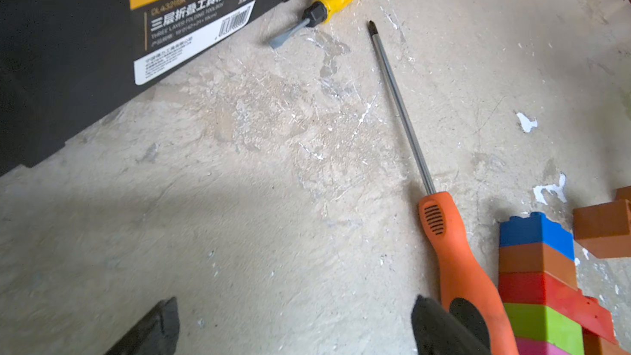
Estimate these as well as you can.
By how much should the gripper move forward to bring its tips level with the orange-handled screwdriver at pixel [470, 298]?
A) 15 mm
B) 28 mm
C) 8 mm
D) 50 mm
D
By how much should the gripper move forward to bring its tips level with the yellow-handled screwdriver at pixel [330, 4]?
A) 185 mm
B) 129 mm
A
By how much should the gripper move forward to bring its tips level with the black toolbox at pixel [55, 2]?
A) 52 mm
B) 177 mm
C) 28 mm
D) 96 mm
C
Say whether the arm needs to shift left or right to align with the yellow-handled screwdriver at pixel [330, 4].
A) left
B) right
B
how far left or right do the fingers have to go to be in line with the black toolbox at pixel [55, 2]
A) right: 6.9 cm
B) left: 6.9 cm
B
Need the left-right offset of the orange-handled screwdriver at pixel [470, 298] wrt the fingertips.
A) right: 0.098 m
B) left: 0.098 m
A
